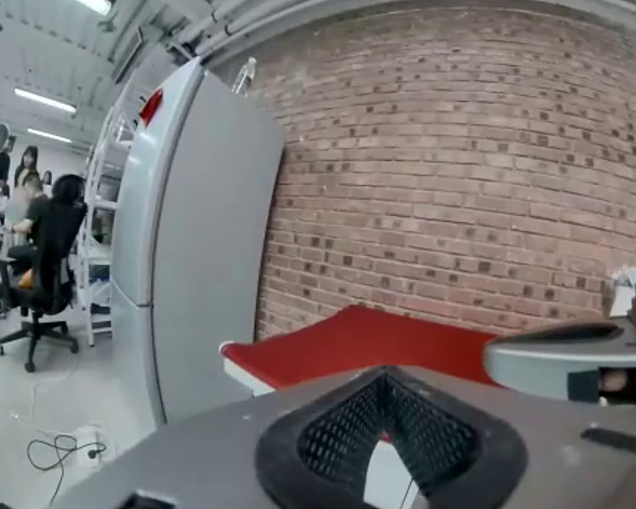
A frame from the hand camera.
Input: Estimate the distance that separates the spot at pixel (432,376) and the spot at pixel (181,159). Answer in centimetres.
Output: Estimated: 89.1 cm.
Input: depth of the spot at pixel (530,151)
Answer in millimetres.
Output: The camera is 543 mm from the spot at pixel (530,151).
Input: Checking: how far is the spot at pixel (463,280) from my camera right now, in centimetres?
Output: Looks like 67.1 cm.
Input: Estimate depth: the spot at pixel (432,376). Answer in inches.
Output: 3.4 in from the camera.
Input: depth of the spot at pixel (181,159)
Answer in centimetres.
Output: It's 70.6 cm away.
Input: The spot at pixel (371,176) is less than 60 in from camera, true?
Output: Yes.
